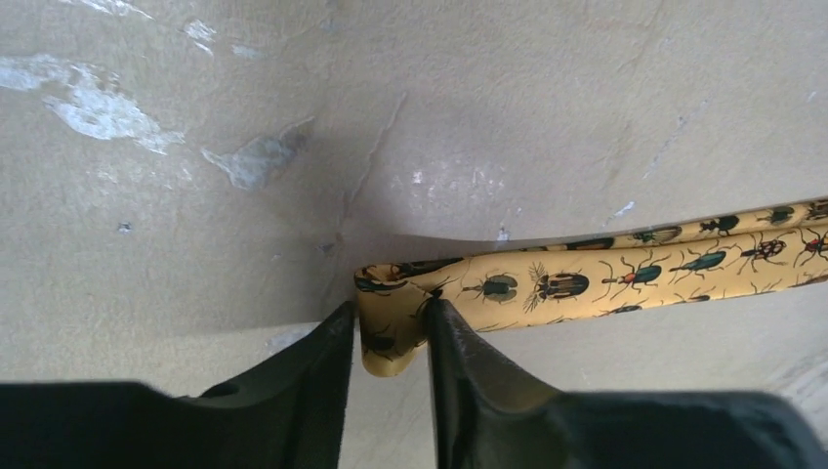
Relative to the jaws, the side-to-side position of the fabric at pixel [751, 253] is 16.2 cm right.
